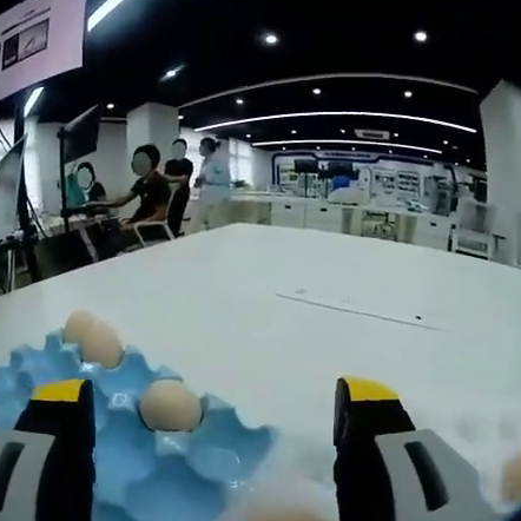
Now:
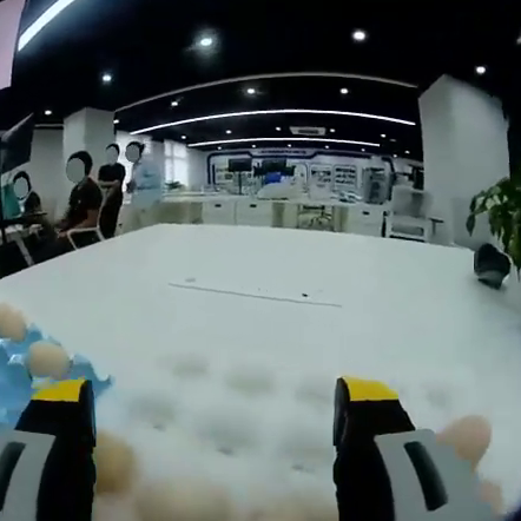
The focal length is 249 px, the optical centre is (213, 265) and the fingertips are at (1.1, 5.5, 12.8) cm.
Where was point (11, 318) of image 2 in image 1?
[97, 334]
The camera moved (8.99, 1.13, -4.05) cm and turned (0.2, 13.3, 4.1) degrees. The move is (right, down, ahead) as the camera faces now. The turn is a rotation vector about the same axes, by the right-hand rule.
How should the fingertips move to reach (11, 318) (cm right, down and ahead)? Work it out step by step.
In image 1: (97, 334)
Lens distortion: too large to triangulate
Estimated depth ≈ 20.8 cm
Right of the camera ≈ -22.9 cm
Down from the camera ≈ 6.0 cm
Offset = (right, down, depth) − fingertips = (-22.9, 6.0, 20.8) − (1.1, 5.5, 12.8) = (-24.0, 0.5, 8.0) cm
Between the fingers? no
